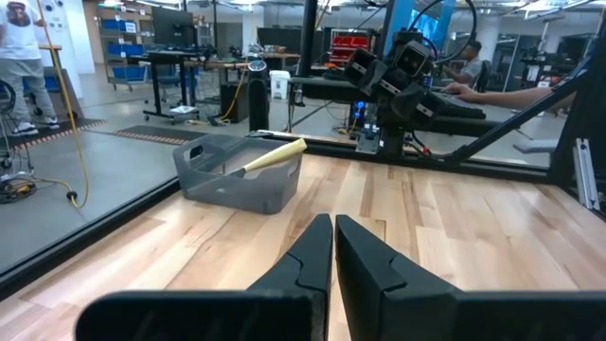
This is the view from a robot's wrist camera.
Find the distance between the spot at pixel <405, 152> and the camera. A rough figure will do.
755mm

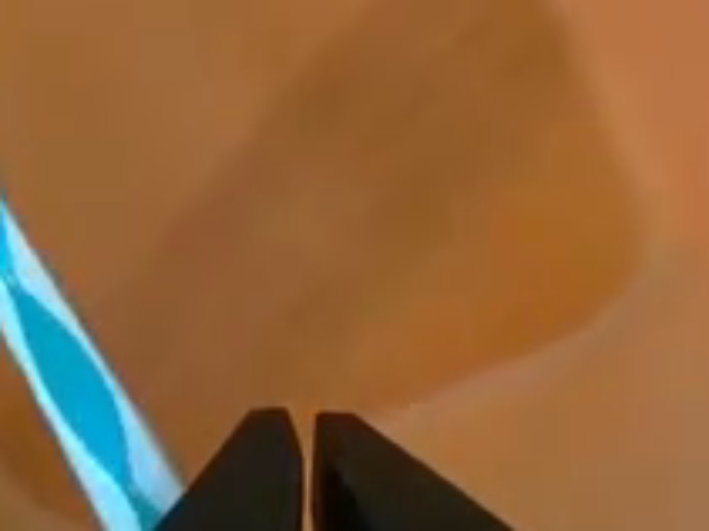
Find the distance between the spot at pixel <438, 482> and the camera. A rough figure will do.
88mm

